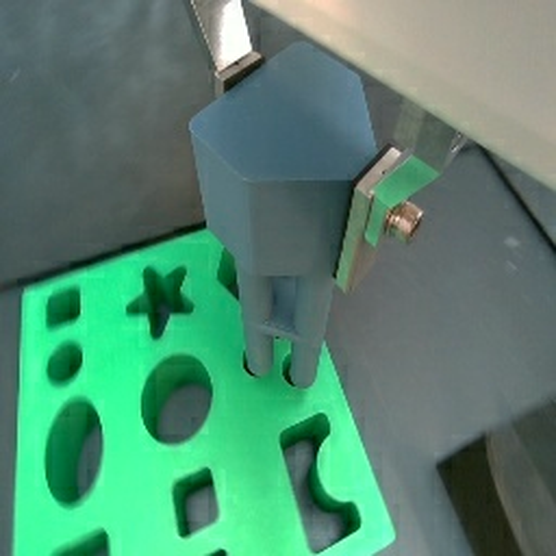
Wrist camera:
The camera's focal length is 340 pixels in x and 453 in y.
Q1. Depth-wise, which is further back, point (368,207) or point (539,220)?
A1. Point (539,220), it's more distant.

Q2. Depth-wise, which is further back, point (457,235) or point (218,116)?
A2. Point (457,235), it's more distant.

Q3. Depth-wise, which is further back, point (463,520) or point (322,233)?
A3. Point (463,520), it's more distant.

